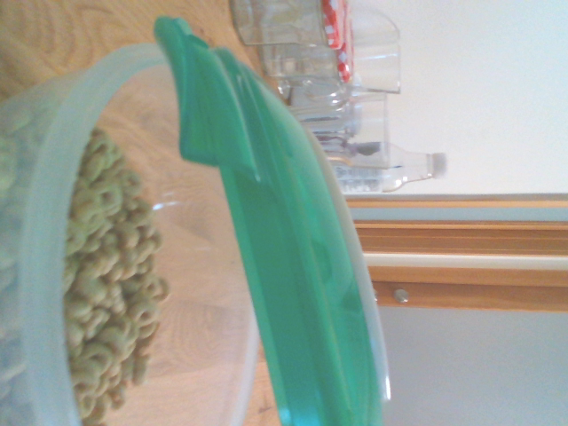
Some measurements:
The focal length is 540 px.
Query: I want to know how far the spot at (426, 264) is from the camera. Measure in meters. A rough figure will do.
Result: 1.48 meters
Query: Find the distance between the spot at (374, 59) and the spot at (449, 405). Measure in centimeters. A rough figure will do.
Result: 113 centimeters
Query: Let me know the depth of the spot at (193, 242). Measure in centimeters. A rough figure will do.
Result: 40 centimeters
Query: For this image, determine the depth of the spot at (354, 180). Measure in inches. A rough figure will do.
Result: 28 inches
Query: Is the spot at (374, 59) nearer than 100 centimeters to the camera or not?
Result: Yep
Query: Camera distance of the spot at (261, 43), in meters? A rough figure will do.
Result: 0.54 meters
